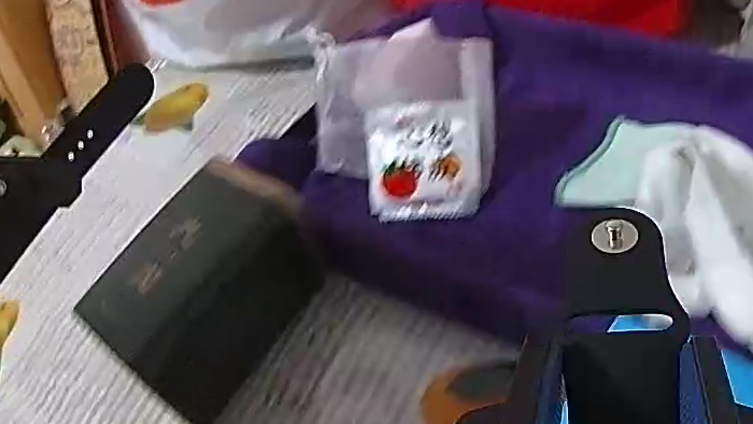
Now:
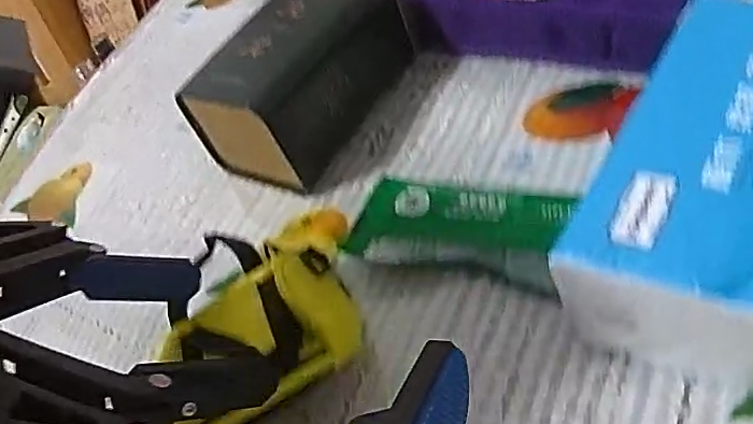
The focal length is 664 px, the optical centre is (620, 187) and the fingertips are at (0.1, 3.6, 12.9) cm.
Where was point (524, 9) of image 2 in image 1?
[435, 258]
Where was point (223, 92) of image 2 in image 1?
[110, 327]
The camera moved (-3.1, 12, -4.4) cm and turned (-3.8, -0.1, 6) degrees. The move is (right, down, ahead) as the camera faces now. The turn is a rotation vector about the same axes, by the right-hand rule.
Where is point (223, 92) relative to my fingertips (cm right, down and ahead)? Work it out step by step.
Same point in image 1: (110, 327)
Lens distortion: too large to triangulate
Depth ≈ 27.8 cm
Right of the camera ≈ -19.3 cm
Down from the camera ≈ -4.6 cm
Offset = (right, down, depth) - fingertips = (-19.3, -4.6, 27.8) - (0.1, 3.6, 12.9) = (-19.4, -8.2, 14.9) cm
Between the fingers? no
